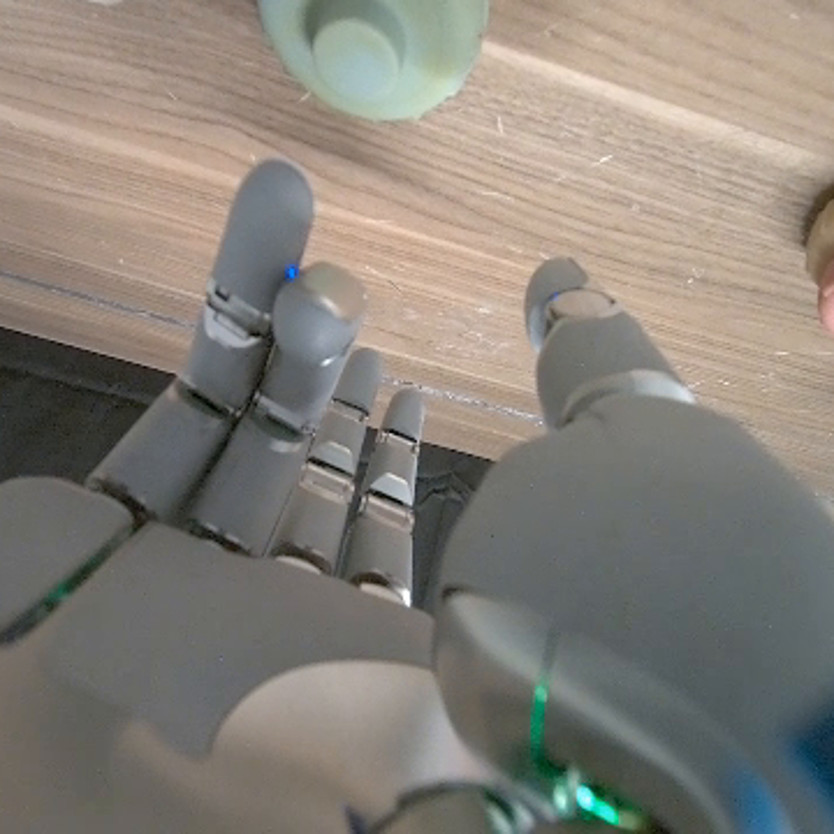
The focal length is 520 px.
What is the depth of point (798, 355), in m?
0.283
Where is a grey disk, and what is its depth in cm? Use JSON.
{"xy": [371, 42], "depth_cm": 13.4}
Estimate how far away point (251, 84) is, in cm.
19.4
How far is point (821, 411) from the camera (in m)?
0.342
